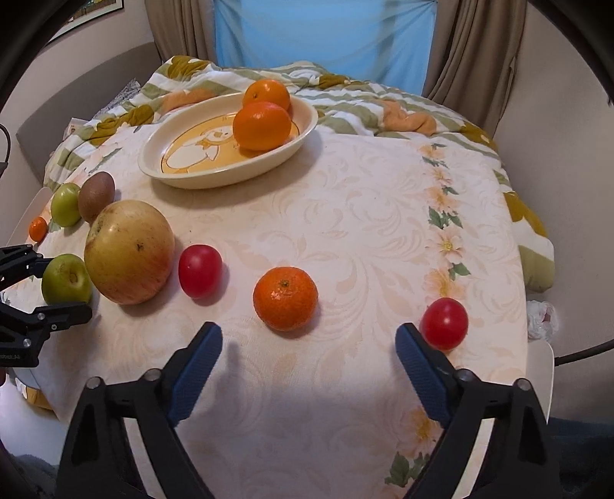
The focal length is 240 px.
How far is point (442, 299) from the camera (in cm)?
12.8
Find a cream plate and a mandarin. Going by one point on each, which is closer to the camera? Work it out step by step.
Cream plate: pixel (192, 151), depth ≈ 22.7 cm
Mandarin: pixel (284, 293), depth ≈ 11.9 cm
Compare the depths: 11.9 < 22.7
Answer: mandarin
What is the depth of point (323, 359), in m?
0.129
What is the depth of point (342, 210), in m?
0.187
